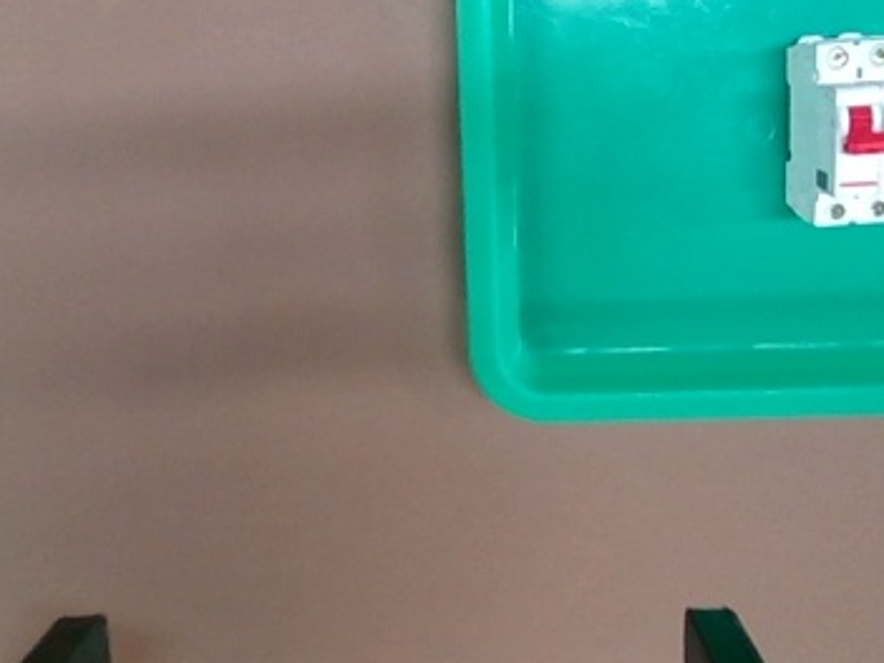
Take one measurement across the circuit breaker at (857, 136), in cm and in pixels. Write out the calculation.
True span ≈ 7.9 cm
Endpoints: (857, 34), (857, 223)
Span in the image = 223 - 34 = 189 px
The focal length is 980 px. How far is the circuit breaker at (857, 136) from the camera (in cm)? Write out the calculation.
Depth = focal length * true span / span in the image = 980 * 7.9 / 189 = 41.0 cm
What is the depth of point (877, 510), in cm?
49.5
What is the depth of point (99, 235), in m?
0.471
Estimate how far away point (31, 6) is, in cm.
44.5
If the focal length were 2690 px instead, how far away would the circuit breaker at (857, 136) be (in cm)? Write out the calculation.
Depth = focal length * true span / span in the image = 2690 * 7.9 / 189 = 112.4 cm
